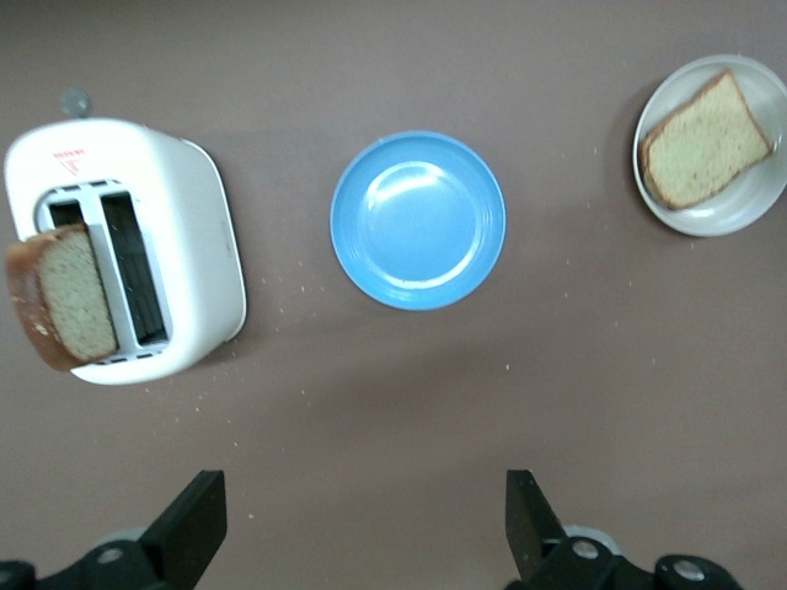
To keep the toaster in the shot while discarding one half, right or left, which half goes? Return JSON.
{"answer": "right"}

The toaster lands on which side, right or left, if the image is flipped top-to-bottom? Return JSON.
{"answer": "left"}

